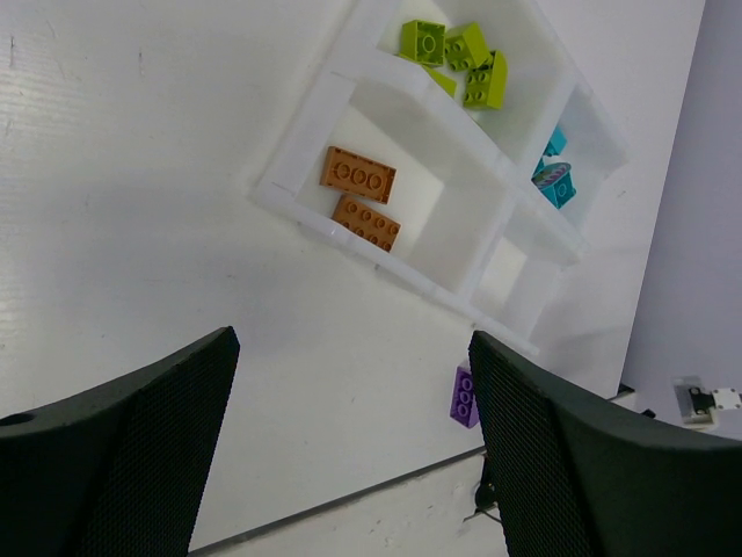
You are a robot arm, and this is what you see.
Question: Is the gap between the fingertips and the purple lego smaller than 70 centimetres?
(A) Yes
(B) No
Answer: (A)

